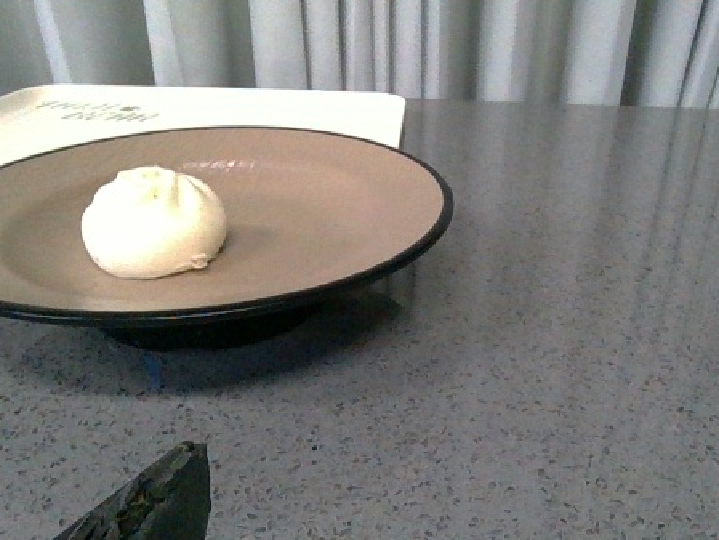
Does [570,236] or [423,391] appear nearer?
[423,391]

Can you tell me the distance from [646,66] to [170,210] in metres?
0.60

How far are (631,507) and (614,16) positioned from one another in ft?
1.95

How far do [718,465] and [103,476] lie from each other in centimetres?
19.7

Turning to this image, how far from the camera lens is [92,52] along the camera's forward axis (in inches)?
28.27

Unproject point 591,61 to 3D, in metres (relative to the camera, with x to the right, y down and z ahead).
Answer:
(0.247, -0.221, 0.678)

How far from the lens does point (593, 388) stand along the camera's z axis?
23.4 centimetres

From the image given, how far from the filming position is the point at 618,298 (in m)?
0.30

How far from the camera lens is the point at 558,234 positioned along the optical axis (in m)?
0.37

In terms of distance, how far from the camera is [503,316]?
0.934ft

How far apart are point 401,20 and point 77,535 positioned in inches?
26.06

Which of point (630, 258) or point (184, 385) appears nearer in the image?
point (184, 385)

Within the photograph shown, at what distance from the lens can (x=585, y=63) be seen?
0.68m

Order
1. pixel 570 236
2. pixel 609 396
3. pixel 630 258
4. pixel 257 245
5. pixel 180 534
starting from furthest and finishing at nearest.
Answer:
pixel 570 236
pixel 630 258
pixel 257 245
pixel 609 396
pixel 180 534

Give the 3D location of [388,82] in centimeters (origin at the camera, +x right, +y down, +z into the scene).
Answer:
(3.2, -20.2, 70.5)

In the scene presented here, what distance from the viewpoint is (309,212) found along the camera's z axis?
336 millimetres

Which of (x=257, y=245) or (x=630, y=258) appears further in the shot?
(x=630, y=258)

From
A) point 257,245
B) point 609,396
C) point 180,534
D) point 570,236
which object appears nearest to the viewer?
point 180,534

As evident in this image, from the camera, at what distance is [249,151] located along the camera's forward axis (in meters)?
0.37

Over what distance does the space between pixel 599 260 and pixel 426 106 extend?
379 millimetres

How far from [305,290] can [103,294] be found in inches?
3.83

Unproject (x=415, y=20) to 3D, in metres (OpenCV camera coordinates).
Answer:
(0.058, -0.253, 0.664)

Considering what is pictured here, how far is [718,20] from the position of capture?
62.5 cm
